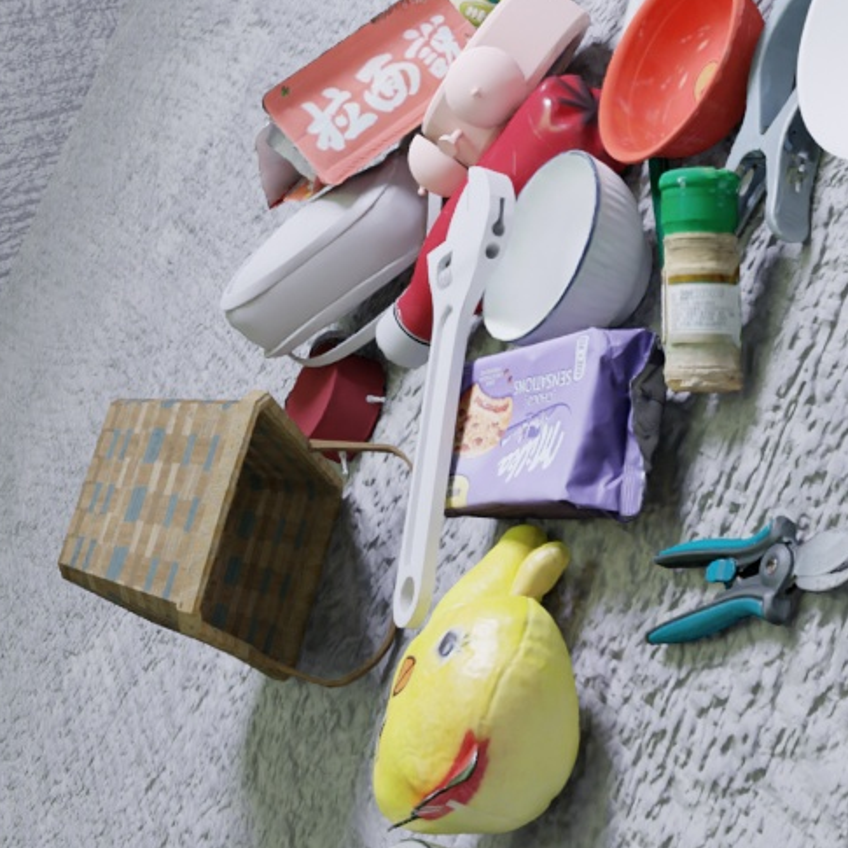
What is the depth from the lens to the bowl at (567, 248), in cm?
92.7
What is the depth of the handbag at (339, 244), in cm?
123.2
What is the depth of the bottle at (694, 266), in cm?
80.1
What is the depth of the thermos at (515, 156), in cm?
103.5
